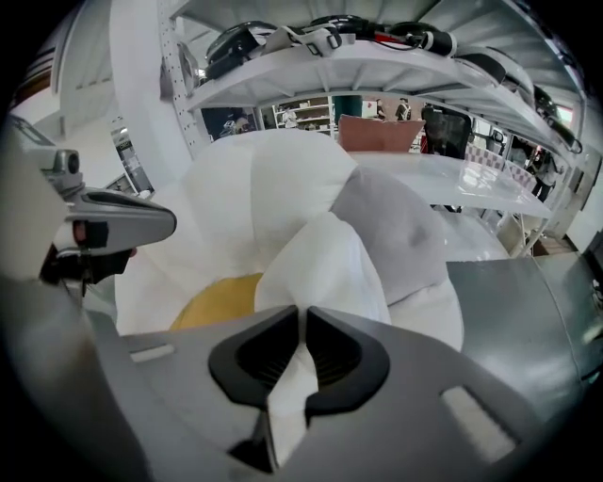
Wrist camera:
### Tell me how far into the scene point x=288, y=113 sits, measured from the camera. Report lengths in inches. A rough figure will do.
127

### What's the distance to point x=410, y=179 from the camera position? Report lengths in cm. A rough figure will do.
43

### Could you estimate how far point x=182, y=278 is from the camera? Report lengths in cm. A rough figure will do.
32

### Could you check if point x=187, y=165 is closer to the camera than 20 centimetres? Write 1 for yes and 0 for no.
0

